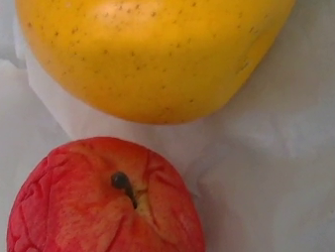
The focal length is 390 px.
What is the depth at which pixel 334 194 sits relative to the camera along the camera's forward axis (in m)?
0.117

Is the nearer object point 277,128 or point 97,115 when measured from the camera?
point 277,128

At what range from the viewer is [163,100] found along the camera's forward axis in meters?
0.103

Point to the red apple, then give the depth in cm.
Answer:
(103,235), 9.8 cm

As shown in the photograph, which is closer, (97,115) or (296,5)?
(296,5)

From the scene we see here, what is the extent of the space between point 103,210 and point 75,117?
95 mm

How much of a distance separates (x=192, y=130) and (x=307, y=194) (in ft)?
0.153

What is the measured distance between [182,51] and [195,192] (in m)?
0.066

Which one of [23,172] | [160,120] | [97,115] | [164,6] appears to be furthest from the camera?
[23,172]

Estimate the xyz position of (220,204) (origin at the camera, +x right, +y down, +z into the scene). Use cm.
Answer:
(1.8, 2.7, 13.6)

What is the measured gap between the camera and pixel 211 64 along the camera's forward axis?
98mm

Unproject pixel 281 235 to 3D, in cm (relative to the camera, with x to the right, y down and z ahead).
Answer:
(3.5, 3.4, 12.3)

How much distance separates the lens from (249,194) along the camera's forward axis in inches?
5.17

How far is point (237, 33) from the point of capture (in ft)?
0.314

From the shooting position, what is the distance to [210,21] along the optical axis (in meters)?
0.091

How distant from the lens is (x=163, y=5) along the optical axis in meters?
0.087

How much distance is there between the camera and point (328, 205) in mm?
117

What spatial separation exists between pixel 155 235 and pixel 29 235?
0.037 metres
